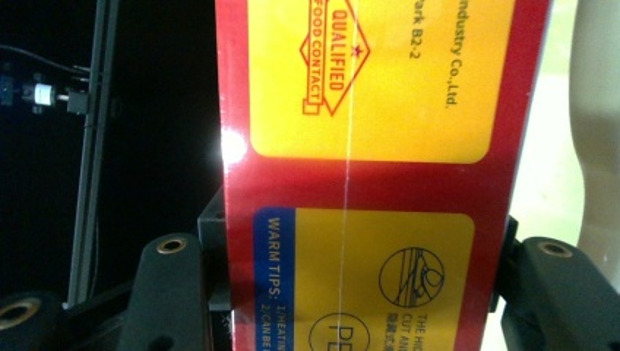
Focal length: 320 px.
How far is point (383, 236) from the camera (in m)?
0.070
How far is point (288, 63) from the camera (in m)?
0.062
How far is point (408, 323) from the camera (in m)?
0.075
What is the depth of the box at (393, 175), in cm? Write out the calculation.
True span: about 6.0 cm
Endpoints: (224, 175), (513, 175)
Span in the image = 513 - 224 = 289 px
Depth = focal length * true span / span in the image = 320 * 6.0 / 289 = 6.6 cm
